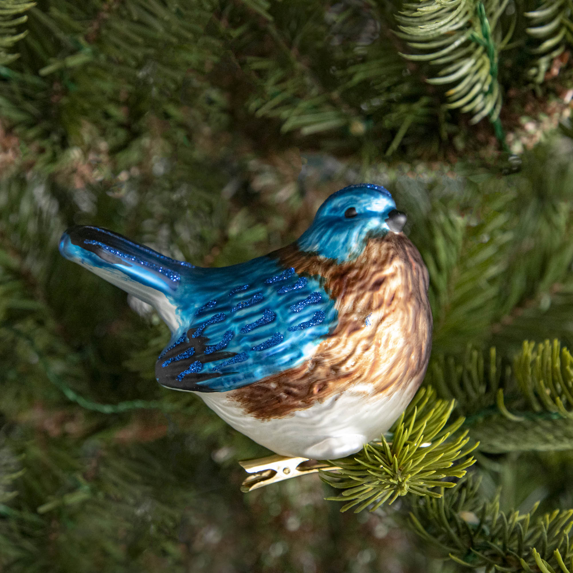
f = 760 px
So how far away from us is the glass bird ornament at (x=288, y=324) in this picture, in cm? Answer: 20.4 cm.
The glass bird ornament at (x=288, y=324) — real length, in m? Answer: 0.105 m.
